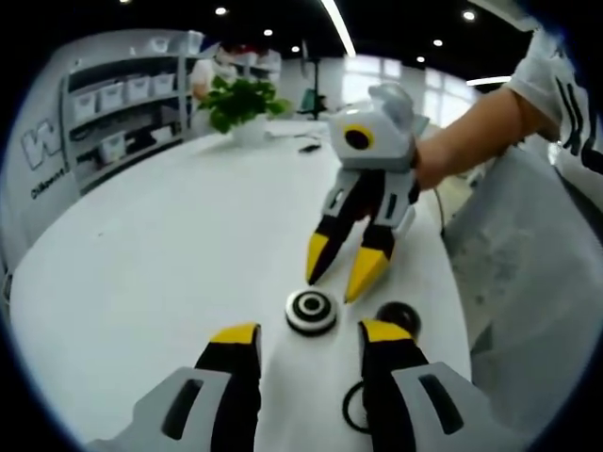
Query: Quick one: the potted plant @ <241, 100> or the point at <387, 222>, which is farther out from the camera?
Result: Farther: the potted plant @ <241, 100>
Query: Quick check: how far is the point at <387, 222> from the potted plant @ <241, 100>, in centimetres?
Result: It comes to 69.5 cm.
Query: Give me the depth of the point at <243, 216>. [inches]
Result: I'd say 11.5 in.
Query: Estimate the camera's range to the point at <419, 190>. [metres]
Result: Depth: 0.166 m.
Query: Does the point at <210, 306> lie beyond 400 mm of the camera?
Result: no
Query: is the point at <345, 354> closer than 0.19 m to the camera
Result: yes
